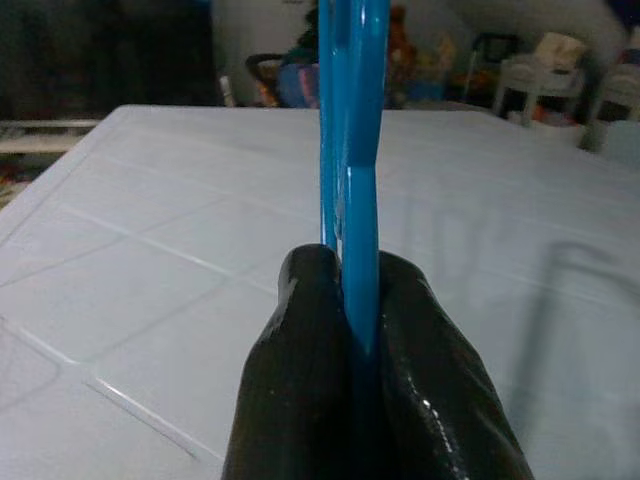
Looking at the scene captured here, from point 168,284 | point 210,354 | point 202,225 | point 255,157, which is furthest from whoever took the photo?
point 255,157

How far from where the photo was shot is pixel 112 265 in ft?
0.983

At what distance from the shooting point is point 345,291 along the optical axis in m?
0.070

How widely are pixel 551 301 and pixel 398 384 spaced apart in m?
0.276

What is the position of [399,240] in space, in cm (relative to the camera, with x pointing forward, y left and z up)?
(35.7, -6.6, -0.2)

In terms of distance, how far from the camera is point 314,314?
2.63 inches

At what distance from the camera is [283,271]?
0.284 ft

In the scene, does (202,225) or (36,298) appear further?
(202,225)

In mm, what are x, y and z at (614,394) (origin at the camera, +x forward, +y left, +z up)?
(218, -156, -84)

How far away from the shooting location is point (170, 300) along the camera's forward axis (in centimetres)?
26.8

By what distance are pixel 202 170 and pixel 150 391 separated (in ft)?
1.072

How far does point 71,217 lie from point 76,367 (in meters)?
0.194

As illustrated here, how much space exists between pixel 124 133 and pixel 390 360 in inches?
25.51

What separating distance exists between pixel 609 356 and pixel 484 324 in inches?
2.82

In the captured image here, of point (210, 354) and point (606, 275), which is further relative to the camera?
point (606, 275)

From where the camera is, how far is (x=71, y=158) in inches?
19.36

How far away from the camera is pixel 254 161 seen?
52.4cm

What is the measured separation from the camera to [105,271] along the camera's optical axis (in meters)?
0.293

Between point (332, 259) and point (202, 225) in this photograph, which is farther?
point (202, 225)

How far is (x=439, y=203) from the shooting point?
0.434 metres

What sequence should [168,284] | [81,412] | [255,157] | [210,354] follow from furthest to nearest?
[255,157] > [168,284] > [210,354] > [81,412]

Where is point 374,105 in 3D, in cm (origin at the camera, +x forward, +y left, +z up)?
(6.9, -0.9, 2.2)

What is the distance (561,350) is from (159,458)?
227 millimetres
